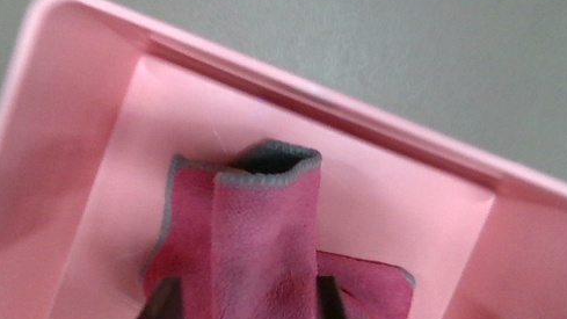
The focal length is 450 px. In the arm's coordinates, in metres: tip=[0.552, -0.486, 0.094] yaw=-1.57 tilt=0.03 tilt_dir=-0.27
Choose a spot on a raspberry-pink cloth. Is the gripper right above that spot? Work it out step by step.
Raspberry-pink cloth: pixel (238, 236)
Going straight down, the gripper lands at: (251, 276)
Error right in the image: about -0.005 m
Error up in the image: about 0.017 m
Image right, in the arm's axes = (cos(yaw), sin(yaw)) = (cos(-1.57), sin(-1.57)) = (0.001, -1.000)
Image up, in the arm's axes = (-sin(yaw), cos(yaw)) = (1.000, 0.001)
Move = error right * image right + error up * image up = -0.005 * (0.001, -1.000) + 0.017 * (1.000, 0.001) = (0.017, 0.005) m
Goal = tip + move = (0.552, -0.486) + (0.017, 0.005) = (0.569, -0.481) m
Length of the move = sqrt(0.017^2 + 0.005^2) = 0.018 m
Lined up (within 0.02 m)? 0.018 < 0.02, so yes
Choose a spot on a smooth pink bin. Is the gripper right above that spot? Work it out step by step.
Smooth pink bin: pixel (526, 265)
Going straight down, the gripper lands at: (251, 276)
Error right in the image: about 0.133 m
Error up in the image: about -0.012 m (measured in the arm's xy plane; from this camera angle, the point appears above the landing spot)
Image right, in the arm's axes = (cos(yaw), sin(yaw)) = (cos(-1.57), sin(-1.57)) = (0.001, -1.000)
Image up, in the arm's axes = (-sin(yaw), cos(yaw)) = (1.000, 0.001)
Move = error right * image right + error up * image up = 0.133 * (0.001, -1.000) + (-0.012) * (1.000, 0.001) = (-0.012, -0.133) m
Goal = tip + move = (0.552, -0.486) + (-0.012, -0.133) = (0.540, -0.619) m
Length of the move = sqrt((-0.012)^2 + (-0.133)^2) = 0.134 m
Lined up (within 0.02 m)? 0.134 >= 0.02, so no
